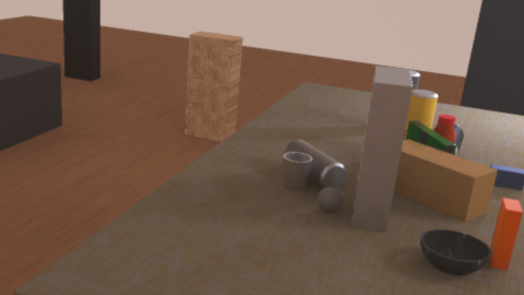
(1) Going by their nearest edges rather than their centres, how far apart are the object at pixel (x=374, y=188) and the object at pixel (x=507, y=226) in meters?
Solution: Around 0.143 m
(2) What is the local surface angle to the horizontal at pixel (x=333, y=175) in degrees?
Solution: Around 90 deg
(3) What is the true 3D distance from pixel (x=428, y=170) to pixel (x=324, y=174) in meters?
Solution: Around 0.168 m
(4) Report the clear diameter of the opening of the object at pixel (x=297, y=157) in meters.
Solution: Around 0.042 m
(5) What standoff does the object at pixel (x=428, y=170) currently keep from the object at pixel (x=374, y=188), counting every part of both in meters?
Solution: Around 0.044 m
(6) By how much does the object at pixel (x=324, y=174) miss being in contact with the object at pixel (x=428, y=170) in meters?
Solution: Around 0.074 m
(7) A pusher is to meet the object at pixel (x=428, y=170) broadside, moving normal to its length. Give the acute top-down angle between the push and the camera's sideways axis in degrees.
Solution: Around 44 deg
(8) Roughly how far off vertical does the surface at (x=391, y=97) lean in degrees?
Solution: Around 0 deg
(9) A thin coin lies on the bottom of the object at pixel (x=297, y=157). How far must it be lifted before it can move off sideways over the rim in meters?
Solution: Around 0.052 m
